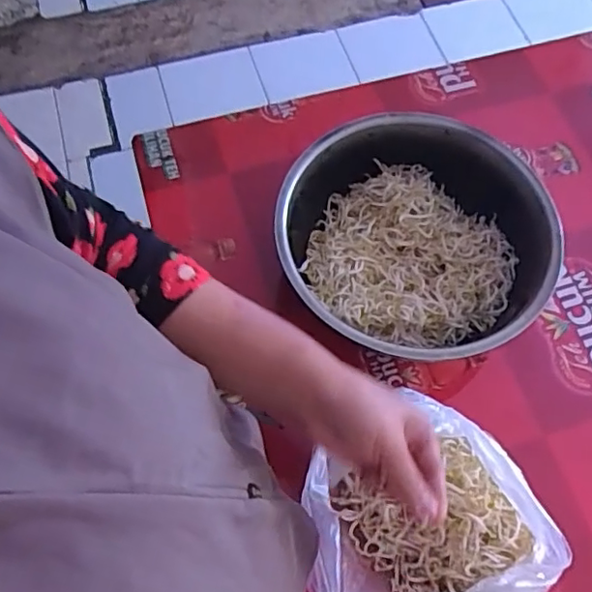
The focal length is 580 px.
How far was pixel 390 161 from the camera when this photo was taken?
2.372ft

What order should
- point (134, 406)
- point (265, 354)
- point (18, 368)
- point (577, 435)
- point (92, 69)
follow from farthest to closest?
point (92, 69), point (577, 435), point (265, 354), point (134, 406), point (18, 368)

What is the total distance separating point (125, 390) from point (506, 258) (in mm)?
528

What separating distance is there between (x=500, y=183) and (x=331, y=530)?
1.403 feet

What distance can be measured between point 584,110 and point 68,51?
5.137 feet

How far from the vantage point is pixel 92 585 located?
0.22 metres

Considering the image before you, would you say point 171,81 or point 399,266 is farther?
point 171,81

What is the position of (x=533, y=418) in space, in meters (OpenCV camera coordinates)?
(0.259, 0.133, 0.631)

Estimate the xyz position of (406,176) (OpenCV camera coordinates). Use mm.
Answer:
(134, -145, 705)

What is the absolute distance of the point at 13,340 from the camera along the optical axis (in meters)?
0.22

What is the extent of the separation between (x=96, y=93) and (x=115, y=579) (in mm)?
1784

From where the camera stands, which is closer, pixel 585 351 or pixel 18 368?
pixel 18 368

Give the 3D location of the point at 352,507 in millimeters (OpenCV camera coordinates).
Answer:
(57, 213, 584)

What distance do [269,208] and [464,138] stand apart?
0.25m

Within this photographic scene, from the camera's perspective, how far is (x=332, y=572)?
1.614ft

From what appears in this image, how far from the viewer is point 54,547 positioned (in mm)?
213

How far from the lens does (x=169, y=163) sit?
0.77 metres

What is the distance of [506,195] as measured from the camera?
67.5 centimetres

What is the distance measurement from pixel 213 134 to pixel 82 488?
645 millimetres

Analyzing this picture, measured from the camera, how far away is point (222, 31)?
189.2 centimetres

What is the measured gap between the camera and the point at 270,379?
17.03 inches

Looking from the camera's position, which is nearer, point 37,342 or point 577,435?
point 37,342

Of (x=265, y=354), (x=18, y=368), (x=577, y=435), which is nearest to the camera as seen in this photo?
(x=18, y=368)
